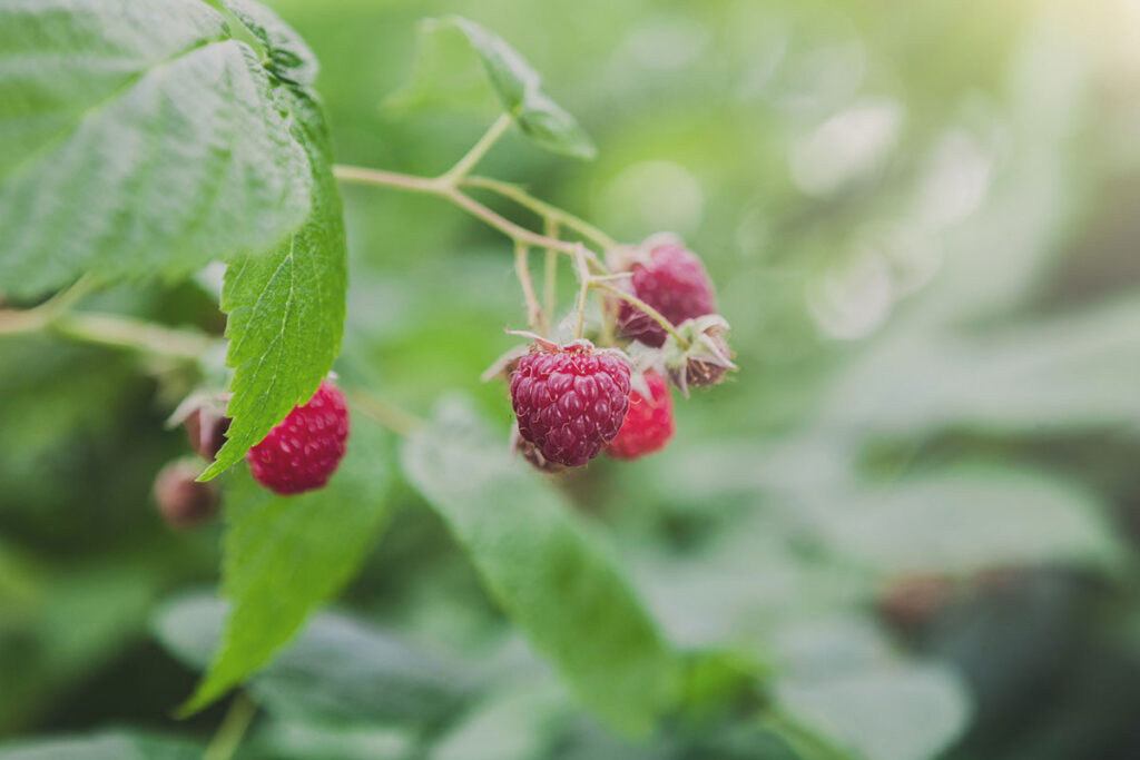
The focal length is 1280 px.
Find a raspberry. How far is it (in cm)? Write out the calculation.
Pixel: (569, 400)
Endpoints: (567, 465), (573, 342)
Span in pixels = √((573 - 567)² + (465 - 342)²) = 123 px
True span ≈ 1.8 cm
Distance = focal length × true span / span in pixels = 1280 × 1.8 / 123 = 18.7 cm
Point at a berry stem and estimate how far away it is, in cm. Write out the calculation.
Pixel: (461, 201)
Endpoints: (337, 165), (607, 270)
Span in pixels = √((607 - 337)² + (270 - 165)²) = 290 px
True span ≈ 4.6 cm
Distance = focal length × true span / span in pixels = 1280 × 4.6 / 290 = 20.3 cm
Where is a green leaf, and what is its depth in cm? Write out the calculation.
Pixel: (547, 571)
Endpoints: (430, 425), (658, 712)
Span in pixels = √((658 - 430)² + (712 - 425)²) = 367 px
True span ≈ 6.8 cm
Distance = focal length × true span / span in pixels = 1280 × 6.8 / 367 = 23.7 cm
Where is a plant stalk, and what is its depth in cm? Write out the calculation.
Pixel: (541, 208)
Endpoints: (468, 177), (617, 244)
Span in pixels = √((617 - 468)² + (244 - 177)²) = 163 px
True span ≈ 2.6 cm
Distance = focal length × true span / span in pixels = 1280 × 2.6 / 163 = 20.4 cm
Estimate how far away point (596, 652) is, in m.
0.237
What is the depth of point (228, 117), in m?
0.154
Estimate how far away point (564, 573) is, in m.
0.234
